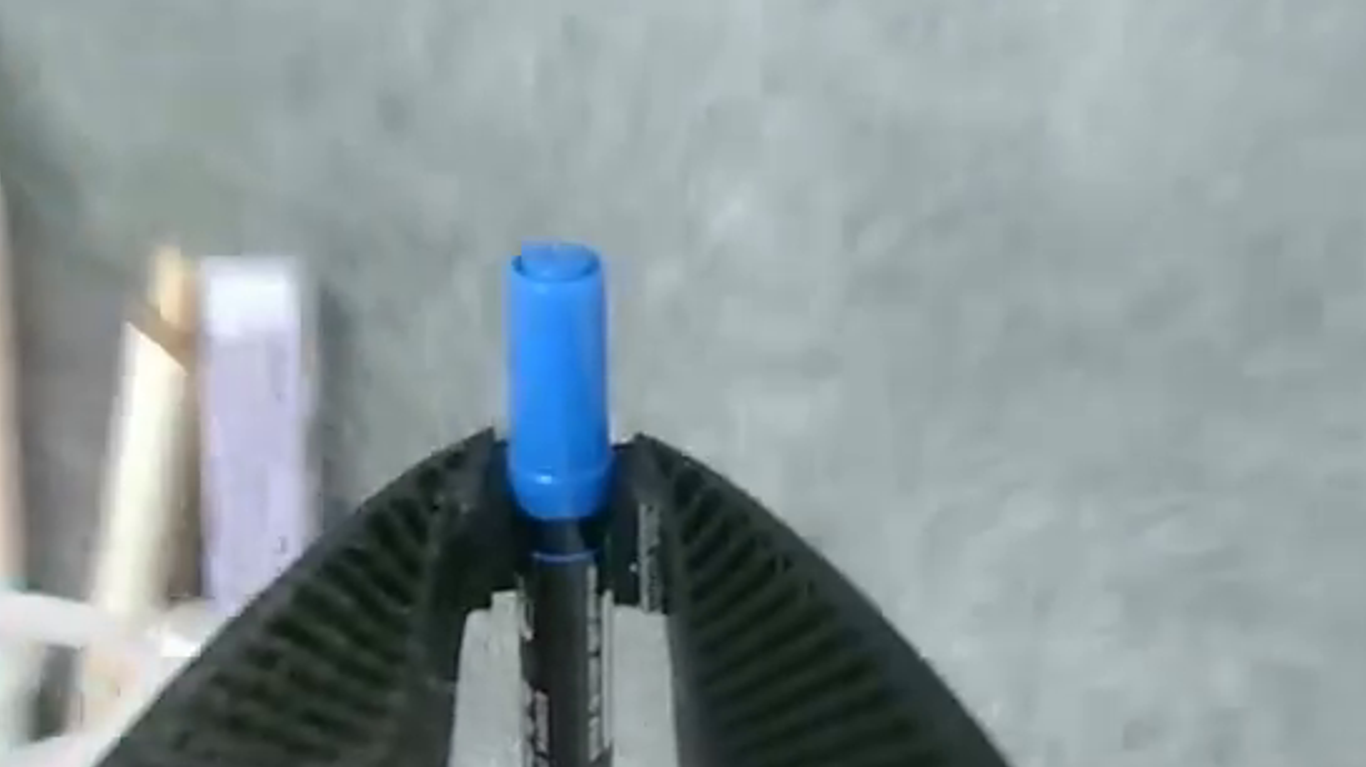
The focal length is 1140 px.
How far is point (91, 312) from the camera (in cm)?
19.3
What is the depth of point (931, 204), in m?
0.191
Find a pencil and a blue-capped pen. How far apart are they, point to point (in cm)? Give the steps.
Pencil: pixel (141, 462), depth ~ 19.3 cm
Blue-capped pen: pixel (557, 349), depth ~ 12.2 cm
Difference in the image plane ~ 7.8 cm
Depth difference = 19.3 - 12.2 = 7.1 cm
Total distance = sqrt(difference in the image plane**2 + depth difference**2) = sqrt(7.8**2 + 7.1**2) = 10.5 cm
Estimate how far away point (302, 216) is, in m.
0.191
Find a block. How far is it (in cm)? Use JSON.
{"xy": [254, 399], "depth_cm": 19.3}
